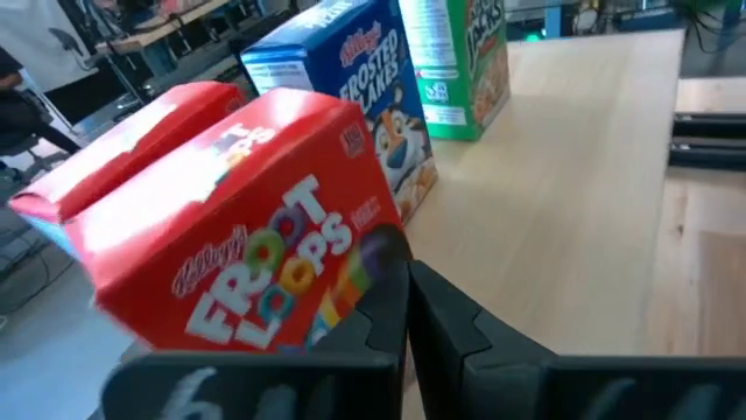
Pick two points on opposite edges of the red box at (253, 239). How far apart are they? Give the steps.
Physical size ≈ 7.3 cm
Opposite edges: (121, 323), (376, 163)
Size in pixels = √((376 − 121)² + (323 − 163)²) = 301 px
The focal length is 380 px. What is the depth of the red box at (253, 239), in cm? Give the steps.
Depth = focal length × physical size / size in pixels = 380 × 7.3 / 301 = 9.2 cm
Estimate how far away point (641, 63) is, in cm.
28.2
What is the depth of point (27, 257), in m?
2.23
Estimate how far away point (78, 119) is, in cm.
256.5
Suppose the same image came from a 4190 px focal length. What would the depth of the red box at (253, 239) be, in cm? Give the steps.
Depth = focal length × physical size / size in pixels = 4190 × 7.3 / 301 = 101.6 cm
